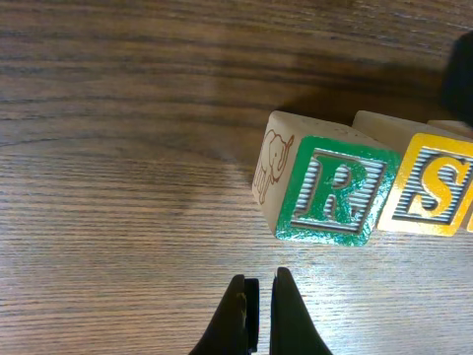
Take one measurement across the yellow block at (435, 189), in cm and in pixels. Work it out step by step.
Real size: about 2.9 cm
Opposite edges: (419, 233), (455, 139)
Size in pixels = sqrt((455 - 419)^2 + (233 - 139)^2) = 101 px
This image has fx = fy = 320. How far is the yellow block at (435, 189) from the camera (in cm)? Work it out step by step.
Distance = focal length * real size / size in pixels = 320 * 2.9 / 101 = 9.2 cm
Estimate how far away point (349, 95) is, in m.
0.109
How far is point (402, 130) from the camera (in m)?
0.090
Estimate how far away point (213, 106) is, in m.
0.101
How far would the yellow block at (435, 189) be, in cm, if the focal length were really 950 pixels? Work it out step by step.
Distance = focal length * real size / size in pixels = 950 * 2.9 / 101 = 27.3 cm
